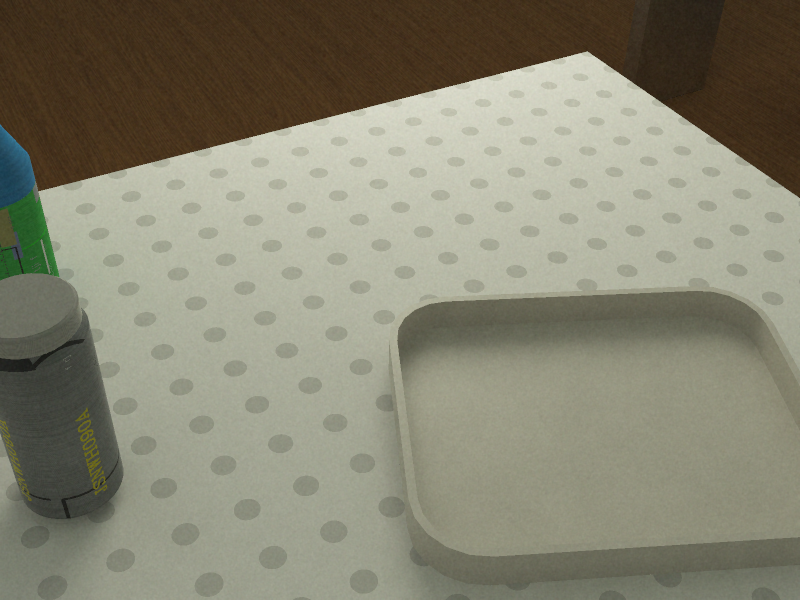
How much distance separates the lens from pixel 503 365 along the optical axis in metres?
0.73

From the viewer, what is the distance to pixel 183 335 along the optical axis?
0.75m

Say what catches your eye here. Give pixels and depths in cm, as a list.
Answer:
- jar [54,400]: 55.7 cm

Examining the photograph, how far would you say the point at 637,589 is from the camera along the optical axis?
596 millimetres

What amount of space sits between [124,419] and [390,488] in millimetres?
188

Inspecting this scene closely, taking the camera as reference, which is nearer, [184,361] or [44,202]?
[184,361]

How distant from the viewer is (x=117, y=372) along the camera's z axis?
723 mm

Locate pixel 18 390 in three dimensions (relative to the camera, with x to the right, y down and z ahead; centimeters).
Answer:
(-20.3, 4.8, 54.7)

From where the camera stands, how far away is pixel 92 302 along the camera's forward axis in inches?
30.68

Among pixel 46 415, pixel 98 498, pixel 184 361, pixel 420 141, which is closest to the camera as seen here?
pixel 46 415

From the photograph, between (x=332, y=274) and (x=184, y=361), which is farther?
(x=332, y=274)

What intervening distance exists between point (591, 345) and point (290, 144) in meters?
0.36

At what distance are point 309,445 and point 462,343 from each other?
0.471ft

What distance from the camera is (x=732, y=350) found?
0.75 metres

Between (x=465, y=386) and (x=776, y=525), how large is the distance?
0.22m

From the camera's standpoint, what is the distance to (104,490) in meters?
0.62

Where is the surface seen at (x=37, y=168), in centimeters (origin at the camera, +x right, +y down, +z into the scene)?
(-73.4, -26.6, 207.5)

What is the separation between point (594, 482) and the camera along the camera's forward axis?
65.2cm
